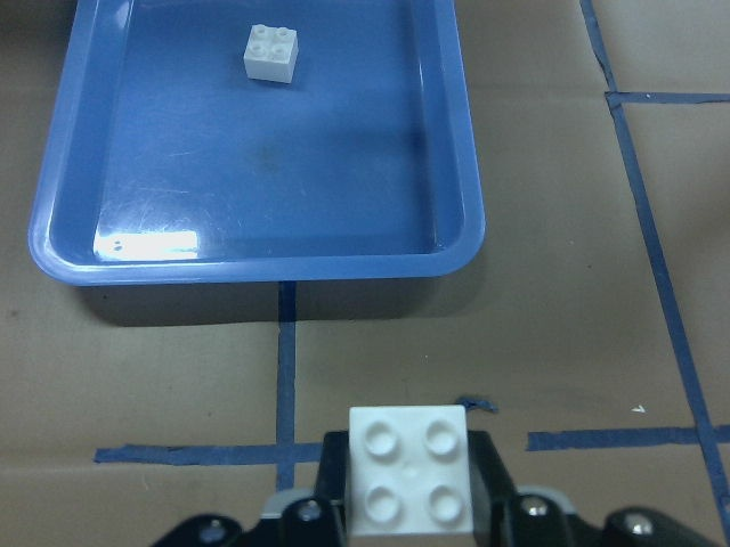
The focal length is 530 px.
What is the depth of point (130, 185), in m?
0.350
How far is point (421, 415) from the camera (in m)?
0.146
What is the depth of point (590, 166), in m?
0.370
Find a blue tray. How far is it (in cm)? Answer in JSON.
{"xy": [191, 171], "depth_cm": 35.5}
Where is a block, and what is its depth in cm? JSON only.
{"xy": [272, 50], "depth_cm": 37.3}
